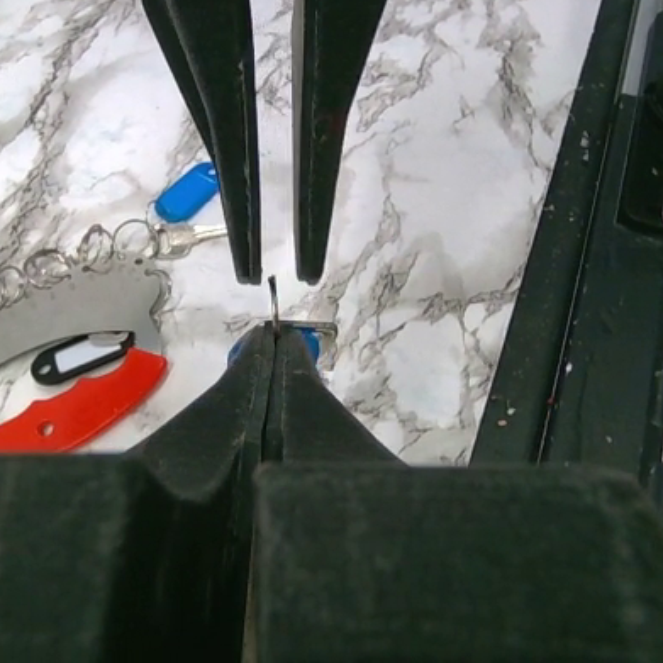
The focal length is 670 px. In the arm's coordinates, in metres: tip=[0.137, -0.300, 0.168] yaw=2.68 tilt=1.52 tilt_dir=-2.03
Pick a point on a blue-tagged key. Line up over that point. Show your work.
Blue-tagged key: at (194, 189)
Going straight down, the gripper lands at: (290, 534)
Offset right in the image ≈ -0.056 m
Offset up in the image ≈ 0.181 m
Image right, in the arm's axes = (cos(yaw), sin(yaw)) = (cos(2.68), sin(2.68)) = (-0.895, 0.445)
Image up, in the arm's axes = (-sin(yaw), cos(yaw)) = (-0.445, -0.895)
Move = offset right · image right + offset up · image up = -0.056 · (-0.895, 0.445) + 0.181 · (-0.445, -0.895) = (-0.030, -0.187) m
Target = tip + move = (0.137, -0.300) + (-0.030, -0.187) = (0.107, -0.487) m
Distance to move = √((-0.030)² + (-0.187)²) = 0.189 m
Lined up already (within 0.02 m)? 0.189 ≥ 0.02, so no
